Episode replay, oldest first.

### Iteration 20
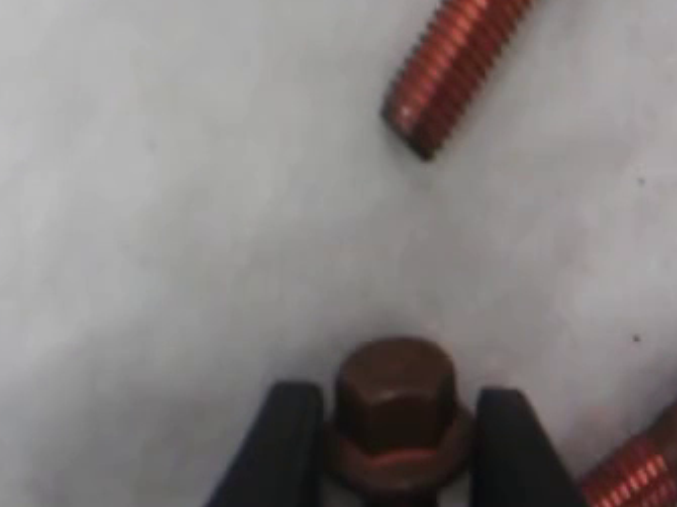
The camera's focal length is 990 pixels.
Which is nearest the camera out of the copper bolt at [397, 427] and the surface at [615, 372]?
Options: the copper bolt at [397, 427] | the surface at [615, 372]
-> the copper bolt at [397, 427]

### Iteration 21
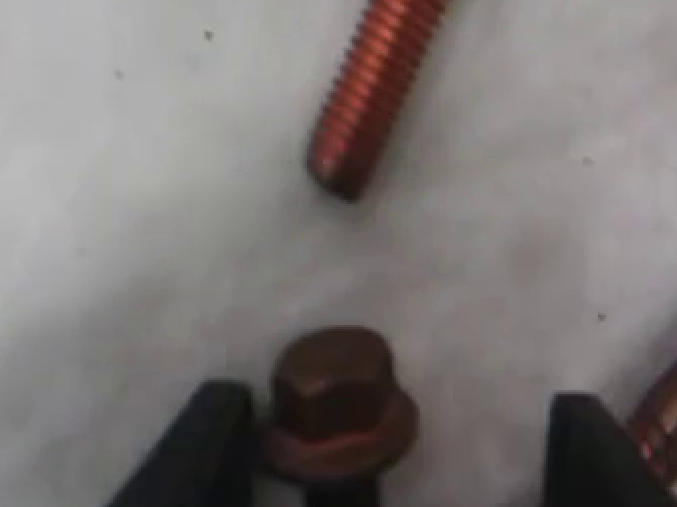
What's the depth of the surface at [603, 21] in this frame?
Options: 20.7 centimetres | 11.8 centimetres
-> 11.8 centimetres

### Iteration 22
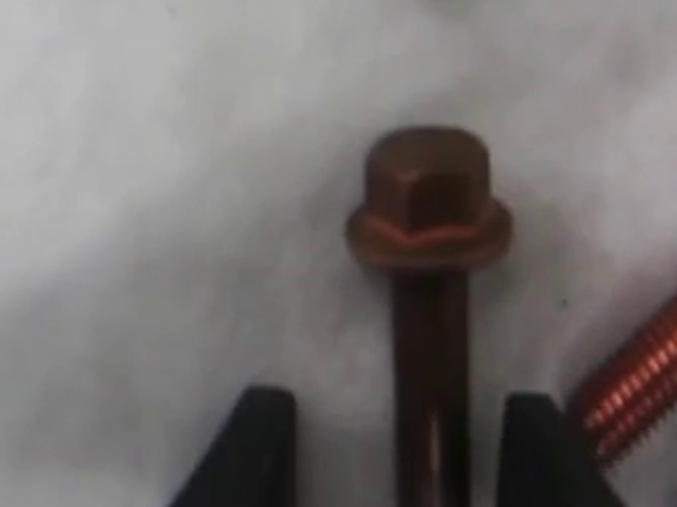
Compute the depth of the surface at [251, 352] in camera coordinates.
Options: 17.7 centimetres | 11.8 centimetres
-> 11.8 centimetres
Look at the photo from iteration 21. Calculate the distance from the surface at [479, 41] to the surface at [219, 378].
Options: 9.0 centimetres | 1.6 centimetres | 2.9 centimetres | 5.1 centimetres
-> 5.1 centimetres

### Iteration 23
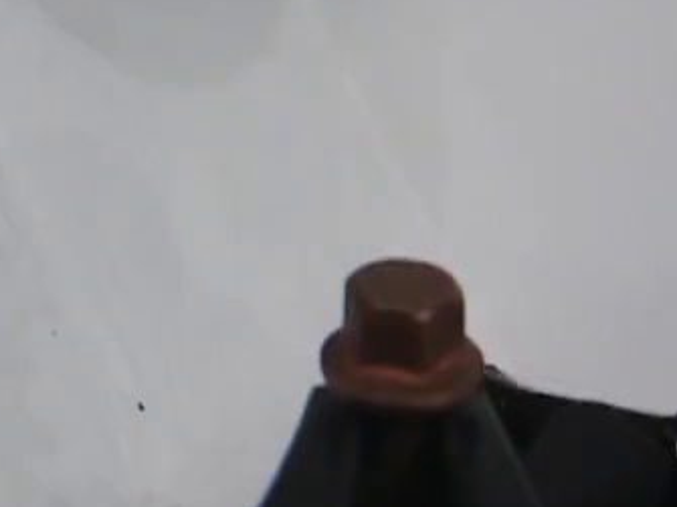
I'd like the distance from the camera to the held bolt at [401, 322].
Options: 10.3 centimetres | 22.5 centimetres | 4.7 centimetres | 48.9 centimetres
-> 10.3 centimetres
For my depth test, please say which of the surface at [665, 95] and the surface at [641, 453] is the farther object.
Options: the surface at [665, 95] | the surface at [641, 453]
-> the surface at [665, 95]
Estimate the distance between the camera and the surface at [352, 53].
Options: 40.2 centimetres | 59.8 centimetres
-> 59.8 centimetres
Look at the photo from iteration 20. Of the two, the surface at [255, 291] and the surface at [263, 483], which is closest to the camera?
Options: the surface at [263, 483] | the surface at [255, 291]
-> the surface at [263, 483]
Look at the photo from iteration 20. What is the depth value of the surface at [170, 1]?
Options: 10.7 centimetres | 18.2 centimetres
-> 10.7 centimetres
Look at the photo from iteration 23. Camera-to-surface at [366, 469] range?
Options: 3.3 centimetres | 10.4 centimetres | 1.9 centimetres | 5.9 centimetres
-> 10.4 centimetres
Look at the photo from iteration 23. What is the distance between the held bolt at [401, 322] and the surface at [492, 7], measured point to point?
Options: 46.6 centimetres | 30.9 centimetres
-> 46.6 centimetres
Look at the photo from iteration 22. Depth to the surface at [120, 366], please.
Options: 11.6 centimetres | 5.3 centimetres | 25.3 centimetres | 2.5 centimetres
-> 11.6 centimetres
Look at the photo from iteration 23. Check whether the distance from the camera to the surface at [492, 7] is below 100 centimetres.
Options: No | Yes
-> Yes
